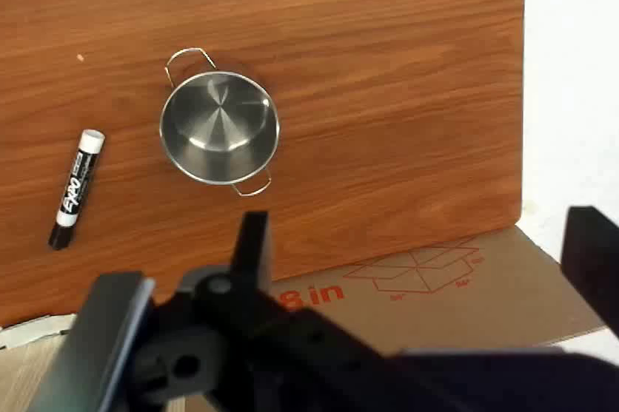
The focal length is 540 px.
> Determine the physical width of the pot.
Roughly 0.100 metres.
